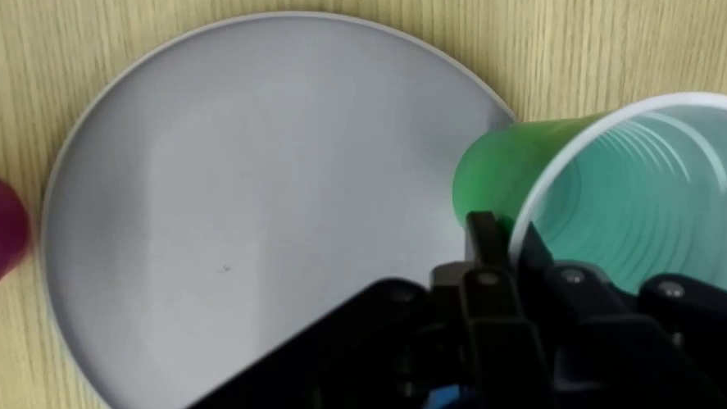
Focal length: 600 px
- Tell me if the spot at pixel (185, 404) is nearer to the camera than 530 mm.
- Yes.
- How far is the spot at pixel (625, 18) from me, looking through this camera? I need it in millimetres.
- 285 mm.
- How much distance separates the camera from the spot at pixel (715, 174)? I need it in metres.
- 0.182 m.
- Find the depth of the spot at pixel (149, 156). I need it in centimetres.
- 30.9 cm.
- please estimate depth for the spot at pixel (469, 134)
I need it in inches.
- 11.6 in.
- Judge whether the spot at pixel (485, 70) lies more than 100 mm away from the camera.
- Yes.
